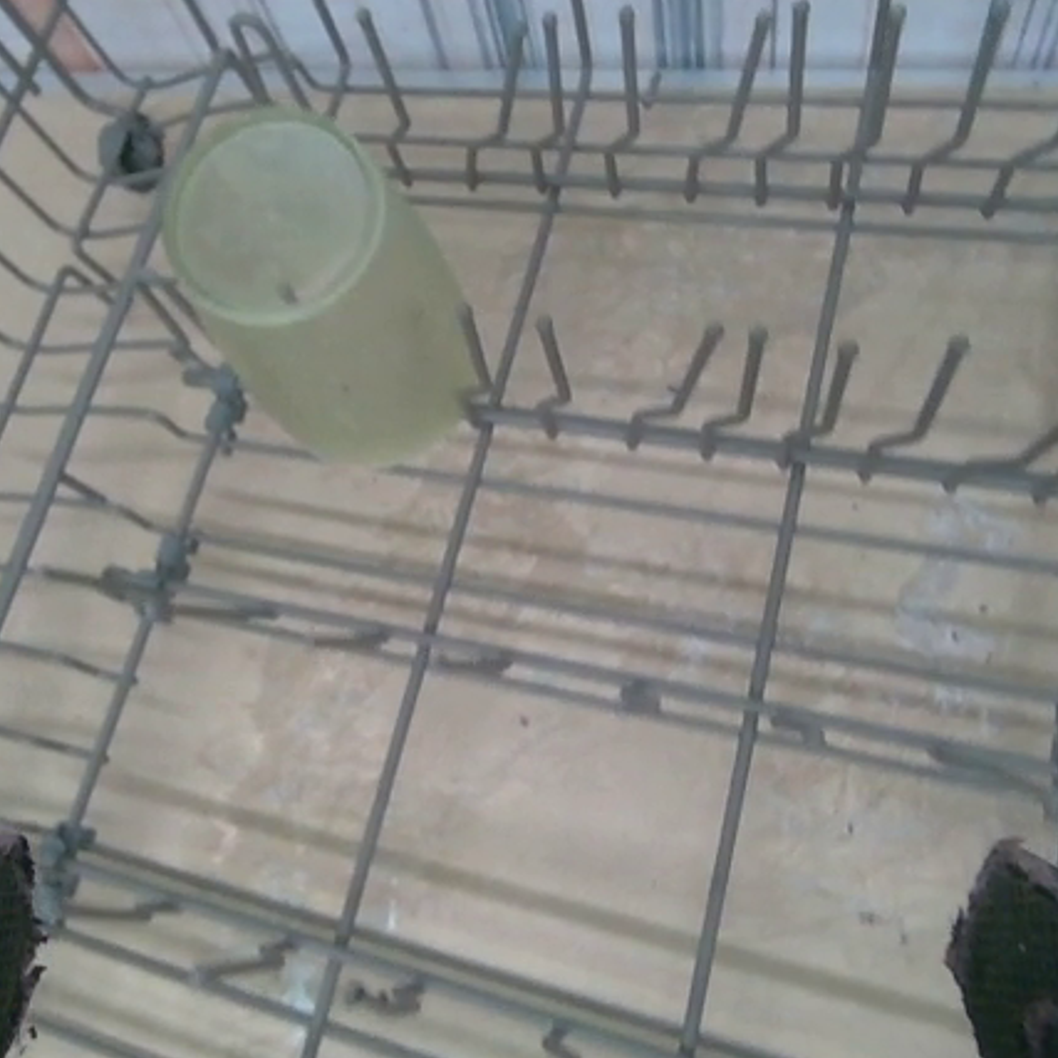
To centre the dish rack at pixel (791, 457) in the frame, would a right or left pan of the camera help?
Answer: right
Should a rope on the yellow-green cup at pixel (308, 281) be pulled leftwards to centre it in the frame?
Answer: no
